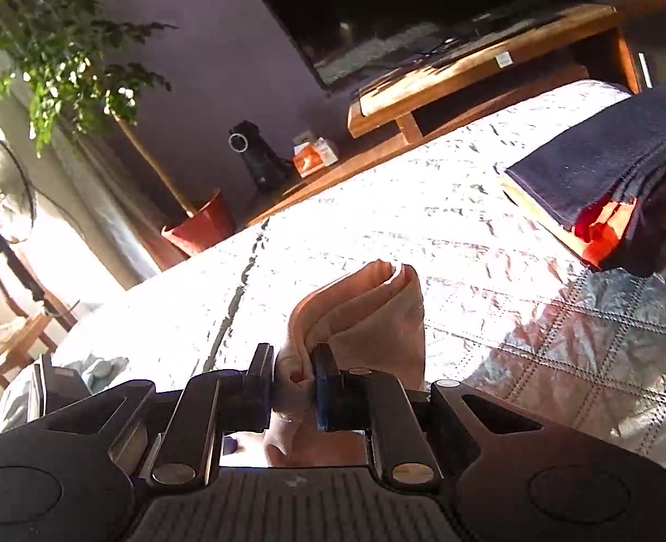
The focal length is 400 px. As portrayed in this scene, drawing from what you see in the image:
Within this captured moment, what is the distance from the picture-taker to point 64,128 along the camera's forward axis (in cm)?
106.5

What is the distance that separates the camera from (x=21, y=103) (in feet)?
3.34

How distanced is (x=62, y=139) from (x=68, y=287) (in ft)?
1.97

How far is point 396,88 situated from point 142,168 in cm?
87.8

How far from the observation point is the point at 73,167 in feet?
3.89

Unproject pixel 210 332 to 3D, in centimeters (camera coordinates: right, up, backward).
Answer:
(-14.8, -7.5, -47.3)

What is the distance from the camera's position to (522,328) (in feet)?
0.82

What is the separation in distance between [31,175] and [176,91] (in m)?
0.60

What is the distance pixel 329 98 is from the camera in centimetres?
119.0

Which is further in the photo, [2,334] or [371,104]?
[2,334]

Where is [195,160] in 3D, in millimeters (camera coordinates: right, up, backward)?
(-455, 370, -1258)

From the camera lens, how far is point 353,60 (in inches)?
40.21

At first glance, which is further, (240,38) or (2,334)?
(2,334)

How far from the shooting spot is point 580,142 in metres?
0.27

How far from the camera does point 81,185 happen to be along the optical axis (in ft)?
4.01

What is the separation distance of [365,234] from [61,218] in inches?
48.57

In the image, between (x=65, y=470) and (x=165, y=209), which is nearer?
(x=65, y=470)

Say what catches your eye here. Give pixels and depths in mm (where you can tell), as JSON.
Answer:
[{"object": "wooden bench", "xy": [487, 65], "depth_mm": 859}, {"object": "bedspread", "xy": [459, 244], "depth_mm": 356}, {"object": "potted plant", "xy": [70, 33], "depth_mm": 800}, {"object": "beige garment", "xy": [367, 309]}]
